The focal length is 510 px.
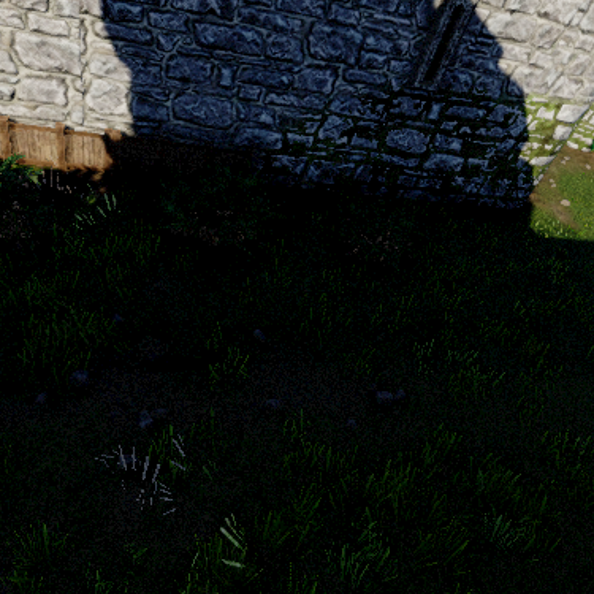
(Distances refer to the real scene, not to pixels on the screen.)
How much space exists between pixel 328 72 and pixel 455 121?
142 inches

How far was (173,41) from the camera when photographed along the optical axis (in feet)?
31.1

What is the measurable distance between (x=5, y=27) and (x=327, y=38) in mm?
5949

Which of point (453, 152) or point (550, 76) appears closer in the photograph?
point (550, 76)

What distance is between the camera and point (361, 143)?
12.0 m

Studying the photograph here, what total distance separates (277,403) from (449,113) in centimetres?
790

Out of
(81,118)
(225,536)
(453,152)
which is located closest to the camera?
(225,536)

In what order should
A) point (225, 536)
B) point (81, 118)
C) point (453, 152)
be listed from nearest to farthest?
point (225, 536) < point (81, 118) < point (453, 152)

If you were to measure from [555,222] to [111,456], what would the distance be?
13505mm

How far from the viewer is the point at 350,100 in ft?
36.0

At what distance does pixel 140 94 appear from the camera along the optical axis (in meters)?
10.3

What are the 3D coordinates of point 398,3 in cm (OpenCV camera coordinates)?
(205, -595, 930)

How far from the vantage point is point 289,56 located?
392 inches

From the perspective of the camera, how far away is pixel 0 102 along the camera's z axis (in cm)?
1006

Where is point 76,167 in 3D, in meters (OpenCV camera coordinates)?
(-4.84, -2.97, 11.34)

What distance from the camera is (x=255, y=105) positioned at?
1080 cm

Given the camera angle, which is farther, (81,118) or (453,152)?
(453,152)

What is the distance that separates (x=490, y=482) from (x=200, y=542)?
164 inches

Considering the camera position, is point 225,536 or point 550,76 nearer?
point 225,536

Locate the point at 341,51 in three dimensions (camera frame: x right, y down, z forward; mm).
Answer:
(945, -5235, 9993)

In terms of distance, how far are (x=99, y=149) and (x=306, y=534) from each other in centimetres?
865

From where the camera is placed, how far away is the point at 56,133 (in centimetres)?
1055

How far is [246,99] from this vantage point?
34.9 ft
